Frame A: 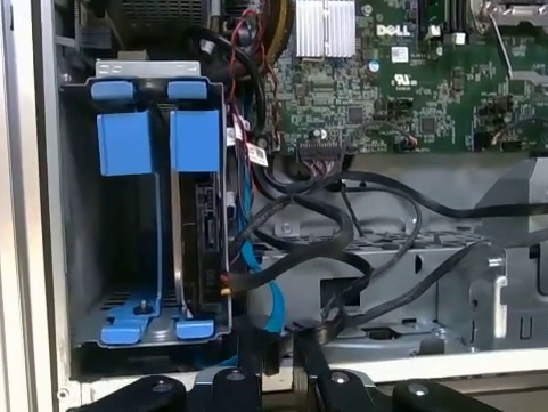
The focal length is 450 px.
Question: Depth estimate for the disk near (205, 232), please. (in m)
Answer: 0.201 m

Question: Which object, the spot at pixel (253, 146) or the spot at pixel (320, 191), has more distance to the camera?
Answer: The spot at pixel (320, 191)

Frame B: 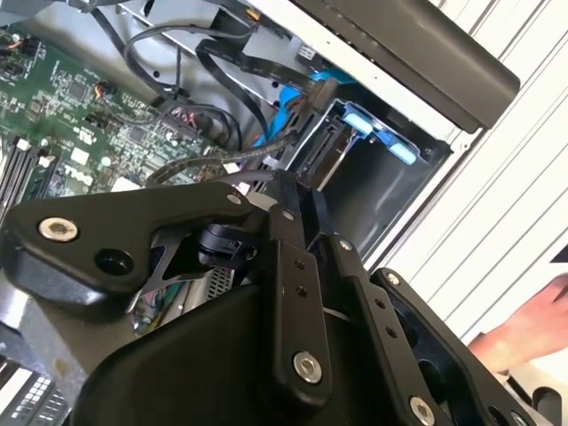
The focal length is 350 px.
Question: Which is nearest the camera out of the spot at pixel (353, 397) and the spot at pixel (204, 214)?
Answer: The spot at pixel (353, 397)

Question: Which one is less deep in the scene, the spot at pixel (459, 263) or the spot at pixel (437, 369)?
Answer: The spot at pixel (437, 369)

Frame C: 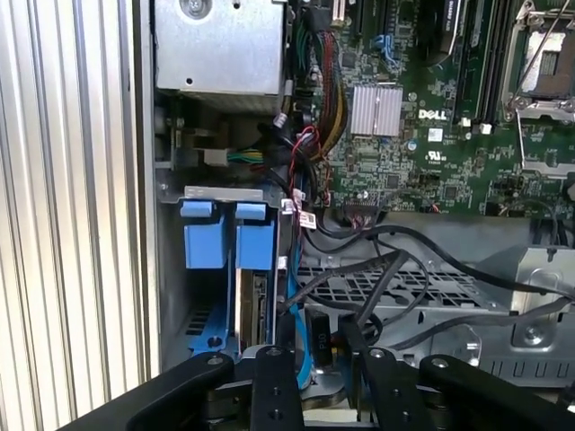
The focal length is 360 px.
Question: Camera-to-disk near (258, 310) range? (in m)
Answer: 0.221 m

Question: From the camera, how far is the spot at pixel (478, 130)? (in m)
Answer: 0.316 m

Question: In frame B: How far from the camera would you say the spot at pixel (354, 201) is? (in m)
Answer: 0.270 m

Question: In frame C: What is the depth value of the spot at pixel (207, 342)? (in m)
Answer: 0.252 m

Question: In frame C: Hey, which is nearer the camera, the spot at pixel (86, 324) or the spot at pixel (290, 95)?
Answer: The spot at pixel (290, 95)

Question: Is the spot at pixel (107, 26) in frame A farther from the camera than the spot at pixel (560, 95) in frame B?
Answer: No

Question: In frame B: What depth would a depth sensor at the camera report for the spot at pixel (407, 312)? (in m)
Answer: 0.108 m

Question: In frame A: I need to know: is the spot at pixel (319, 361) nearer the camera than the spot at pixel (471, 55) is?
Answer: Yes

